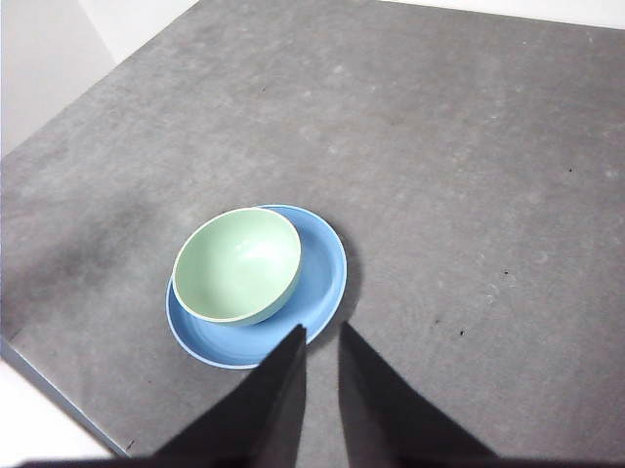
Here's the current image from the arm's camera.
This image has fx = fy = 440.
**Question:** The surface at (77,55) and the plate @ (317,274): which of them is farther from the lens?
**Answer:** the surface at (77,55)

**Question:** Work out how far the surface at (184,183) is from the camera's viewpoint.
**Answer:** 24.4 inches

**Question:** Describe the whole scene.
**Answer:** A pale green bowl sits tilted on a blue plate, on a mostly bare dark grey surface. Two dark gripper fingers reach in from the bottom edge, and pale areas show beyond the surface at the corners and along the top.

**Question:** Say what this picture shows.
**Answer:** It shows a light green bowl resting on a blue plate on a grey surface, with dark gripper fingers at the bottom of the view.

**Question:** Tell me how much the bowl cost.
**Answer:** The photo can't tell me what the bowl cost.

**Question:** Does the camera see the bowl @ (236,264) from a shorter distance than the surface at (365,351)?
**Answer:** no

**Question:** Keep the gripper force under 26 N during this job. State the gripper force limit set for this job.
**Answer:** 26 N

